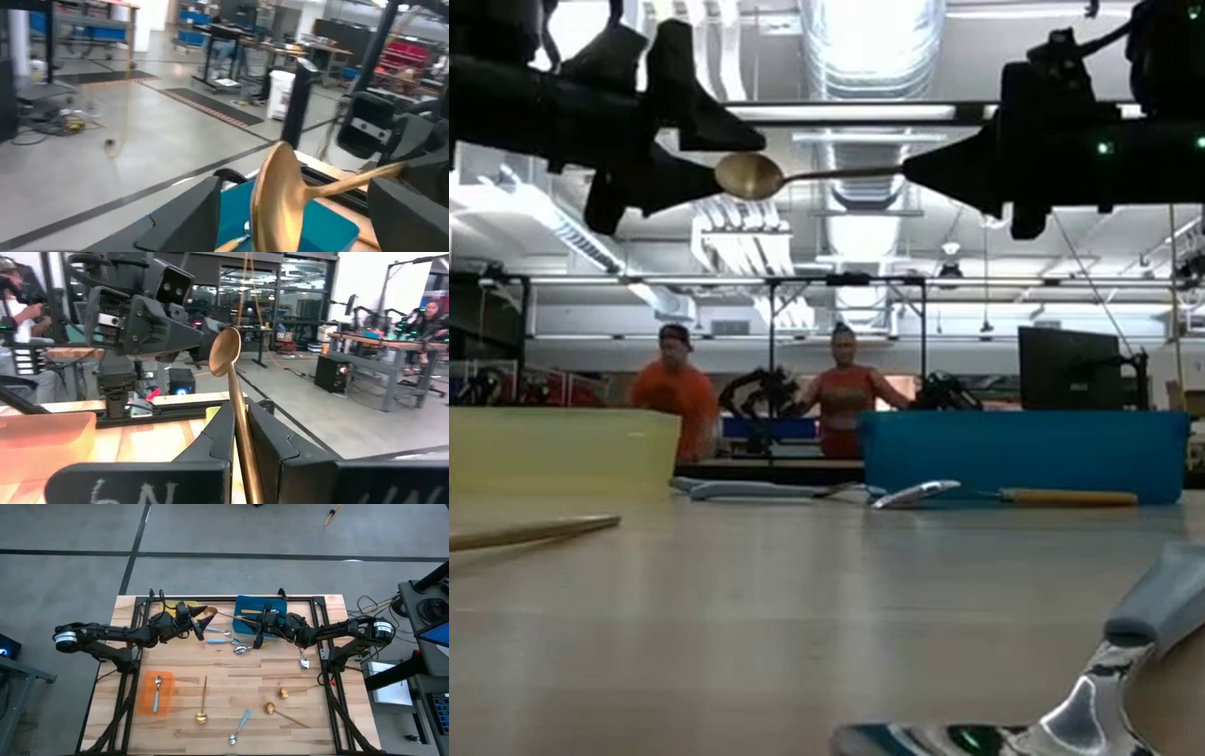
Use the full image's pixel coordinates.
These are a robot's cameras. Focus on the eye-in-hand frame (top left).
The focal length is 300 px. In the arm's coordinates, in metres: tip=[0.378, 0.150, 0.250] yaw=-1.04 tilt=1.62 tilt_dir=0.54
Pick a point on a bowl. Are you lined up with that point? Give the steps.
Bowl: pixel (279, 211)
Spot straight below the gripper: (287, 216)
Gap right in the image ≈ -0.004 m
Gap up in the image ≈ 0.000 m
Image right, in the arm's axes = (cos(yaw), sin(yaw)) = (cos(-1.04), sin(-1.04)) = (0.506, -0.862)
Image up, in the arm's axes = (-sin(yaw), cos(yaw)) = (0.862, 0.506)
Move = gap right × image right + gap up × image up = -0.004 × (0.506, -0.862) + 0.000 × (0.862, 0.506) = (-0.002, 0.003) m
New position = tip + move = (0.378, 0.150) + (-0.002, 0.003) = (0.376, 0.153) m
Distance to move = √((-0.002)² + 0.003²) = 0.004 m
Lined up (within 0.02 m)? 0.004 < 0.02, so yes
